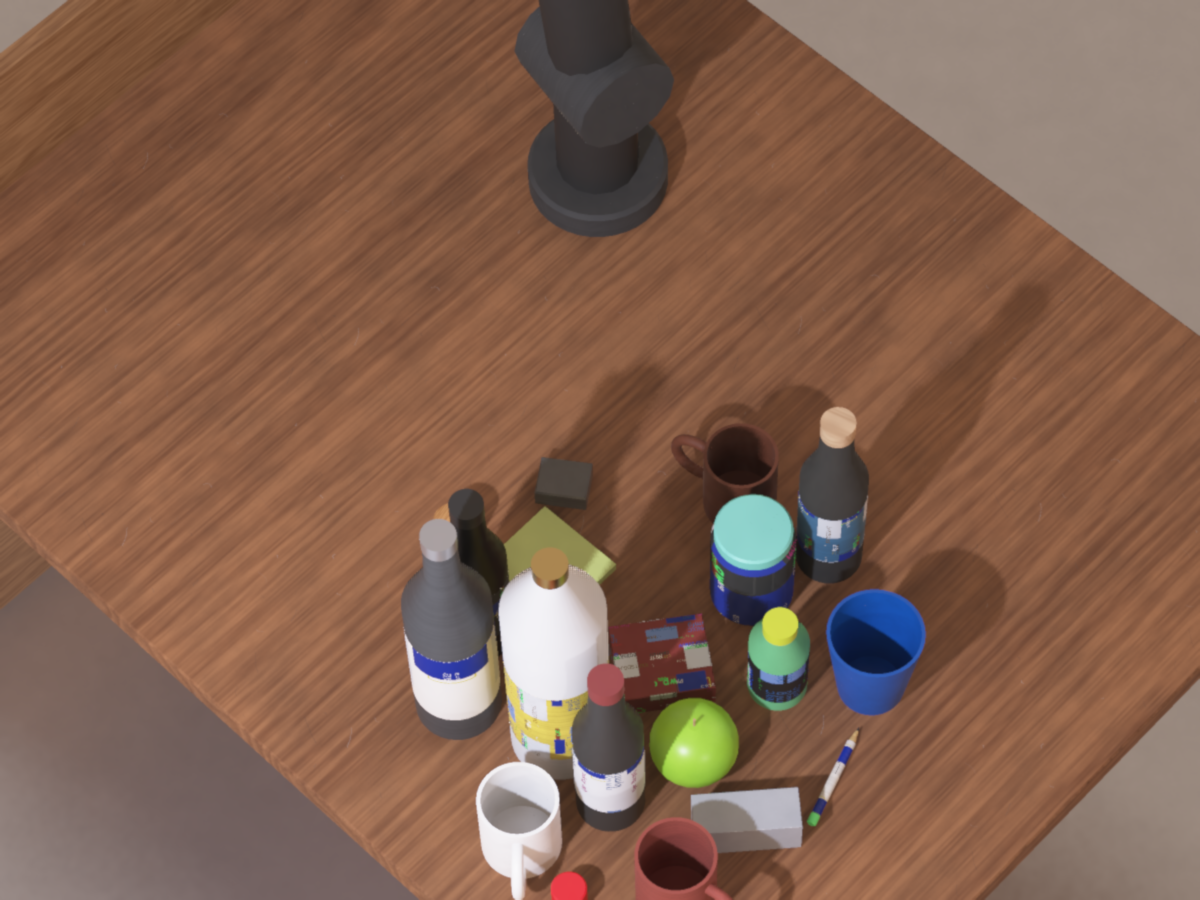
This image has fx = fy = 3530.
Camera-to-bottle near <608, 754> range? Answer in meters. No need to be exact. Just the number.
=> 2.9
Is the mug near <519, 822> in excess of 4.1 metres from the lens?
=> no
What's the z-distance of the block near <563, 483> from the camera? Answer in meters. No need to be exact. Just the number.
=> 3.2
Please report the distance between the lens and the spot at <230, 476>. Answer in meters. No need to be exact. Just the number.
=> 3.2
At what distance from the camera does the spot at <1179, 869> appear? Answer in meters. No need to be exact. Just the number.
=> 3.7
